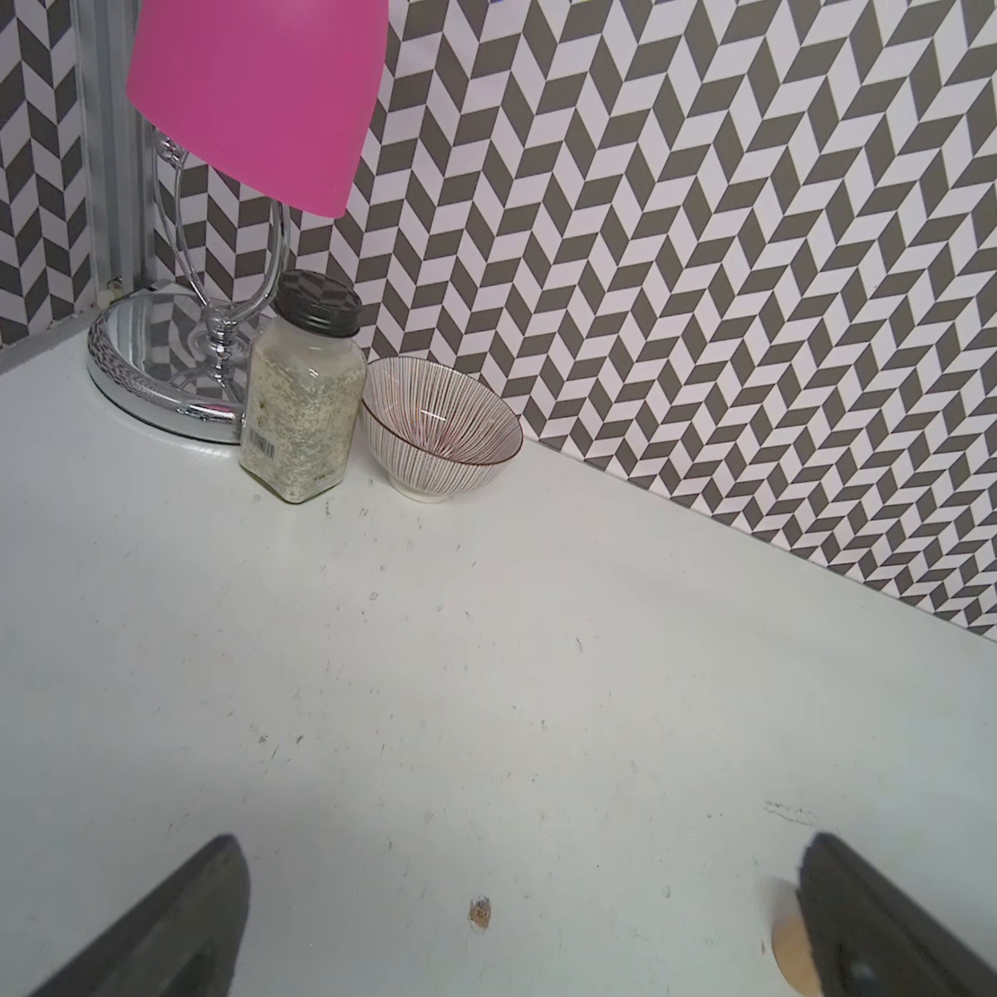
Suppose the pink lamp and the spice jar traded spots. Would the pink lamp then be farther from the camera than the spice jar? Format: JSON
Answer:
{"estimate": "yes"}
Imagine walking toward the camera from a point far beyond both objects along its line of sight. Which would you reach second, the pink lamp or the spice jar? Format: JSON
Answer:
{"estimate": "the pink lamp"}
